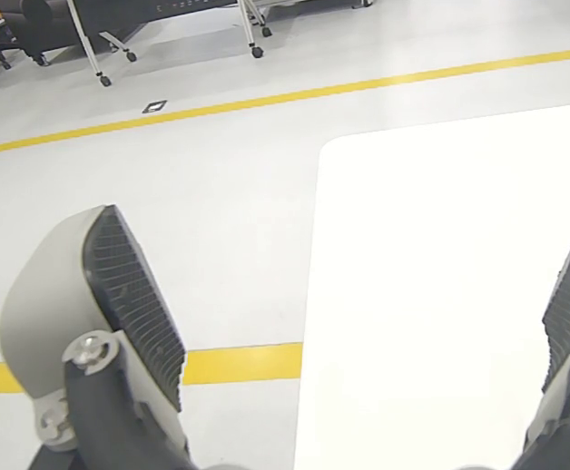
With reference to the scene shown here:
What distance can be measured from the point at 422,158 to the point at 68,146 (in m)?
2.56

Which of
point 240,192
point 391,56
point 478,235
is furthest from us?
point 391,56

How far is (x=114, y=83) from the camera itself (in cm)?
313.0

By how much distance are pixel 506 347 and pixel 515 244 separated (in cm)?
9.5

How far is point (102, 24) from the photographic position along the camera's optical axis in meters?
2.98

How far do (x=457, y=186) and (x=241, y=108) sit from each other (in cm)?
210.8

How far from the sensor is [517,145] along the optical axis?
0.41 metres

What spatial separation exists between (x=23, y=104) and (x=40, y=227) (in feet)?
5.60

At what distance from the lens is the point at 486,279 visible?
32.3cm

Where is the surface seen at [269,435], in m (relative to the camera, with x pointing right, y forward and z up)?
(-0.038, 1.096, -0.497)

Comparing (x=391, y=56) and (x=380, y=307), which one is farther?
(x=391, y=56)

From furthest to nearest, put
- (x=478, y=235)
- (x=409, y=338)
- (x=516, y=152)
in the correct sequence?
(x=516, y=152) → (x=478, y=235) → (x=409, y=338)

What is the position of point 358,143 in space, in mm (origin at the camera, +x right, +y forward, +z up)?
(84, 485, 104)

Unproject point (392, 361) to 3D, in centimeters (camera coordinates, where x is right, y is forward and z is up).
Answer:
(7.6, 30.3, -9.0)

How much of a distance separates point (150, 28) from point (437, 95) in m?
2.86

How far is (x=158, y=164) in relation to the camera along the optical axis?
2187 millimetres

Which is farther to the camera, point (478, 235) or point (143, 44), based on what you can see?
point (143, 44)

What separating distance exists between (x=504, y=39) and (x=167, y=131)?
1916 millimetres

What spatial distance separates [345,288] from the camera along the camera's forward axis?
35.8cm

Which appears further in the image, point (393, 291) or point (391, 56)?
point (391, 56)

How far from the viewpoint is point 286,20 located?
3.23 metres

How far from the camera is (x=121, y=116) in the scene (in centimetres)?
272.3

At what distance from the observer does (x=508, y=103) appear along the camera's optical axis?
5.892ft
